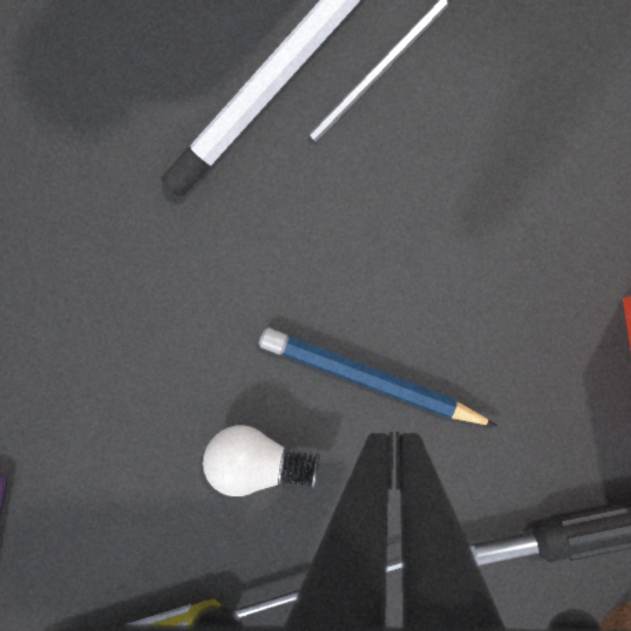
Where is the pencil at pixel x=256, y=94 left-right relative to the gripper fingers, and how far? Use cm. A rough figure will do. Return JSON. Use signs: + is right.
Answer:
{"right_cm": -4}
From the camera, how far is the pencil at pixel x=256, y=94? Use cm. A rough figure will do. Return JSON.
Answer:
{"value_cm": 16}
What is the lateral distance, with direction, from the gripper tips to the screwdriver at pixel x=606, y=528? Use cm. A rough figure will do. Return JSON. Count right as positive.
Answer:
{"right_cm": 7}
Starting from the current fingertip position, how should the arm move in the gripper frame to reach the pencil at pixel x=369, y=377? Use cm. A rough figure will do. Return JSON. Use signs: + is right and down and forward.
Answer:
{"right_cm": -1, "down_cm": 0, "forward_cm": 5}
